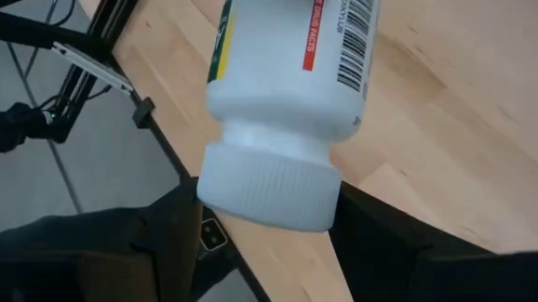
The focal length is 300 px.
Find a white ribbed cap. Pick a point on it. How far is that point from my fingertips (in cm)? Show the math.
Where the fingertips would meet: at (266, 187), depth ≈ 10.9 cm
White ribbed cap: at (274, 190), depth ≈ 8.1 cm
Ahead = object depth − fingertip depth = 8.1 − 10.9 = -2.8 cm
Right of the fingertips ≈ -0.1 cm
Down from the fingertips ≈ -0.4 cm
Total distance = √(ahead² + right² + down²) = √((-2.8)² + (-0.1)² + (-0.4)²) = 2.8 cm
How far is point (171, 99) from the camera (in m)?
0.52
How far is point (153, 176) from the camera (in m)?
1.82
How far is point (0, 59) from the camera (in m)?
3.16
